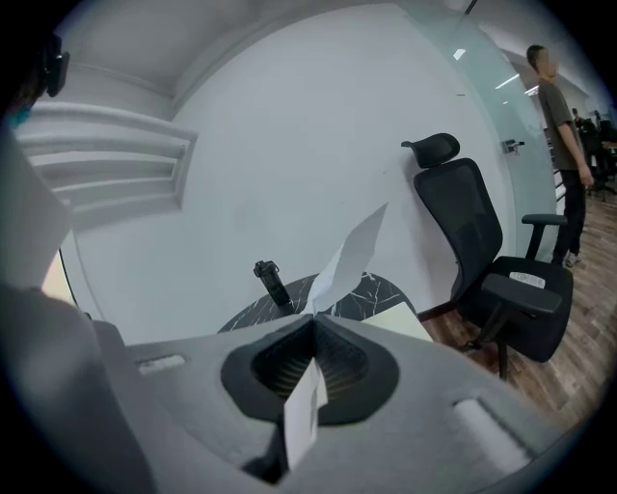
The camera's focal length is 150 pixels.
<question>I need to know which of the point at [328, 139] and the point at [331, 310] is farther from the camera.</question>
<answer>the point at [328, 139]</answer>
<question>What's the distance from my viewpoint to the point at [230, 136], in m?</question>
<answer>0.832 m</answer>
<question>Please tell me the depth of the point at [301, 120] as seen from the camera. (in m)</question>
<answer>0.719 m</answer>
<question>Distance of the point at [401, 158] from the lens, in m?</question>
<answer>0.668 m</answer>
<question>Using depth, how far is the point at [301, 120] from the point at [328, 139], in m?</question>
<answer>0.212 m</answer>
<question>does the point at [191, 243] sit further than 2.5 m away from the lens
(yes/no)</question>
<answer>no</answer>
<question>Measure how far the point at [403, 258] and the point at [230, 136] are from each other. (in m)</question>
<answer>1.420 m</answer>
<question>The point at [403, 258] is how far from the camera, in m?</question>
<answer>0.805 m</answer>
